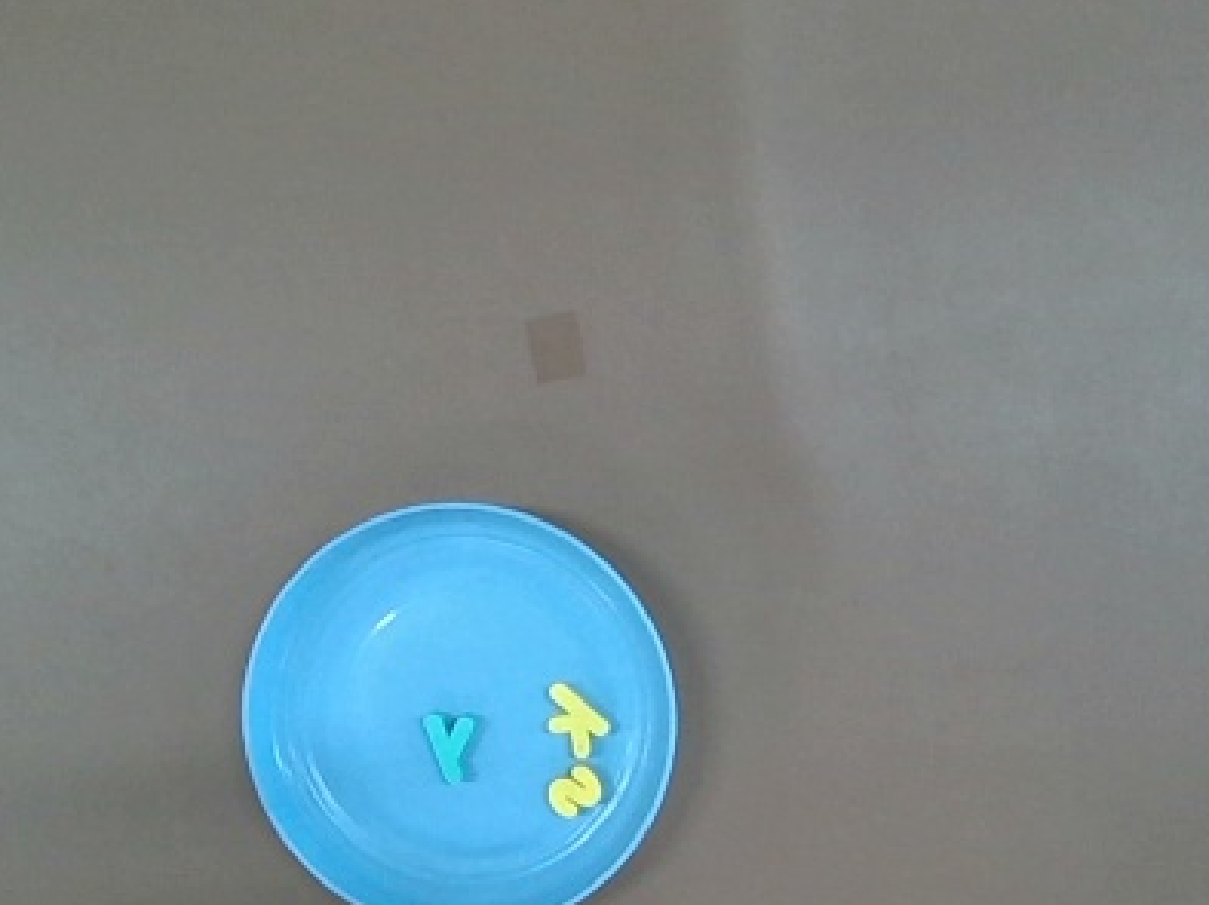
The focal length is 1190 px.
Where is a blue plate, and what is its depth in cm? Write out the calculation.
Position in the image: (415, 740)
Edge pixels: (243, 717), (676, 717)
Apparent size = 676 − 243 = 433 px
Actual size ≈ 19.8 cm
Depth = focal length × actual size ÷ apparent size = 1190 × 19.8 ÷ 433 = 54.4 cm
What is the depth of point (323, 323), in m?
0.548
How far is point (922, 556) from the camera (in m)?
0.546
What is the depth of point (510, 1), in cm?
53.1
